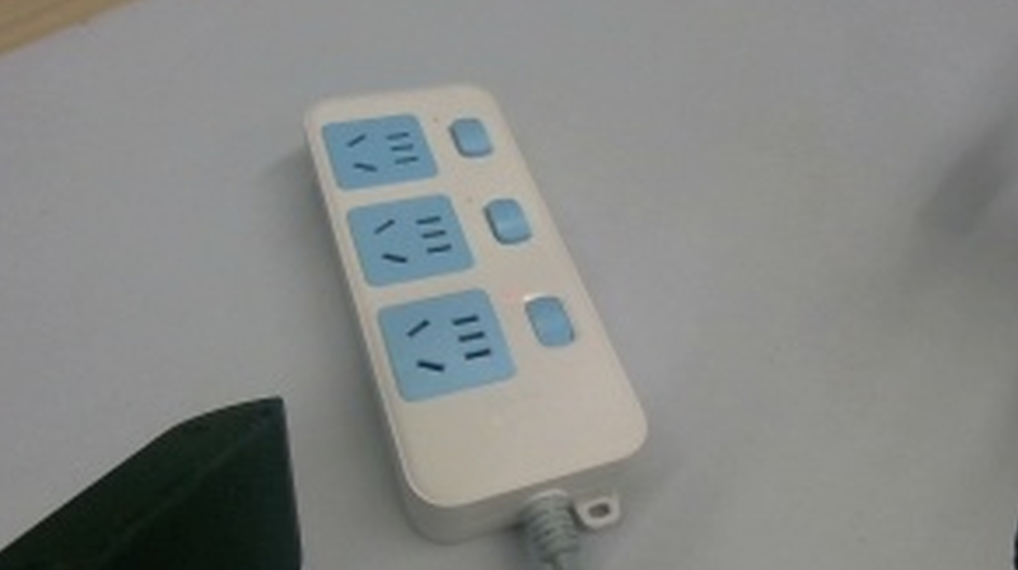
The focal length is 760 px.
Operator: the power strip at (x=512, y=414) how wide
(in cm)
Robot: about 6.9 cm
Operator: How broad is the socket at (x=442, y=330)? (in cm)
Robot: about 3.3 cm
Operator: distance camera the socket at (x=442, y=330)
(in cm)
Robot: about 22.8 cm
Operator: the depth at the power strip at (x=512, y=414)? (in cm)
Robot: about 21.7 cm
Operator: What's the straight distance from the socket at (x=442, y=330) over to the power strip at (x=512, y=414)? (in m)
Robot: about 0.035 m
